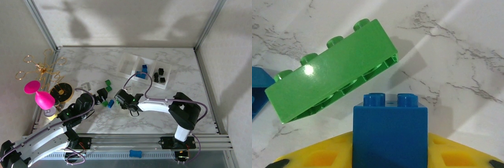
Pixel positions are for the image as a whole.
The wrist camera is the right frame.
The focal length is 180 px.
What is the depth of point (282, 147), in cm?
11.4
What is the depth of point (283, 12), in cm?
12.0
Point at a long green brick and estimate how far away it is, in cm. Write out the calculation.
Pixel: (332, 69)
Edges: (275, 107), (387, 36)
Span in the image = √((387 − 275)² + (107 − 36)²) = 133 px
Physical span ≈ 6.2 cm
Depth = focal length × physical span / span in the image = 180 × 6.2 / 133 = 8.4 cm
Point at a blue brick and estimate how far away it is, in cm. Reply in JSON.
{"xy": [389, 133], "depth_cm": 7.6}
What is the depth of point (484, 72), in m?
0.108
